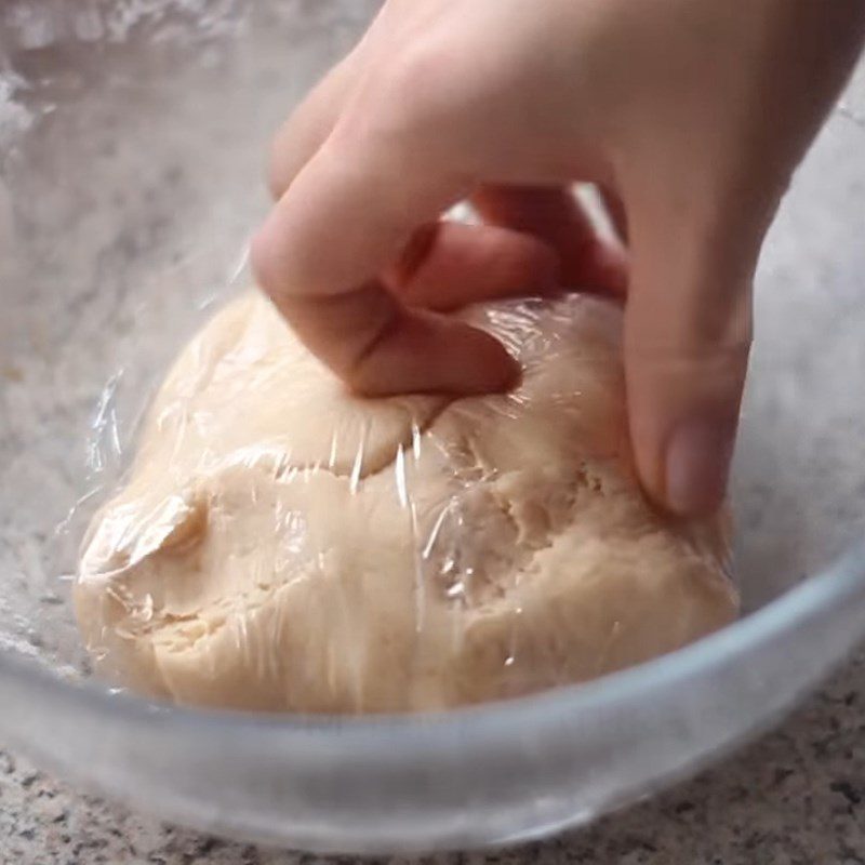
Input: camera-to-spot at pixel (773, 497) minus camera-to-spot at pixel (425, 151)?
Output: ~6.6 cm
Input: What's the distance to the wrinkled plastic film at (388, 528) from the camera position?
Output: ~32.5 cm
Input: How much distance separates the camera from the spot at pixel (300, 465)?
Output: ~33.3 cm
